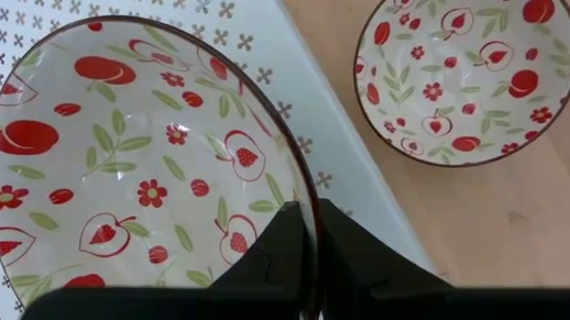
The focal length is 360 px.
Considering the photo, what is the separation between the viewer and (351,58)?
0.275 metres

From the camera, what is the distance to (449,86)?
25.6 cm

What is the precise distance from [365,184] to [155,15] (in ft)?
0.357

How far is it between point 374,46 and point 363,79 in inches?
0.95

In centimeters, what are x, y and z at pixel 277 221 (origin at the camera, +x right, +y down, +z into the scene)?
(-0.2, 1.5, 8.9)

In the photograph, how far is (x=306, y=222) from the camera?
0.091 meters

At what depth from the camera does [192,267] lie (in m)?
0.133

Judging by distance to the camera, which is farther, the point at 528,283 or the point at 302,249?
the point at 528,283

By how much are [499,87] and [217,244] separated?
22.0cm

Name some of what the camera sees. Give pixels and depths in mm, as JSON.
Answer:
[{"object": "bowl", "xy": [195, 218], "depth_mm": 133}]

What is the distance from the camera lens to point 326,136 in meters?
0.132

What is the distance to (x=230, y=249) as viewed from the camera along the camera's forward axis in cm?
12.8

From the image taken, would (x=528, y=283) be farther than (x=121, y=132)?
Yes

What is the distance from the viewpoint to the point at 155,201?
13.7 centimetres

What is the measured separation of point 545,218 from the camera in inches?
9.97

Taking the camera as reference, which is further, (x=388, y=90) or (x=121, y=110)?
(x=388, y=90)

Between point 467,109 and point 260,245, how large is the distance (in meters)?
0.230

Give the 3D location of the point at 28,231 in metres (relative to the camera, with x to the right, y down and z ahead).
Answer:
(-0.097, 0.027, 0.129)
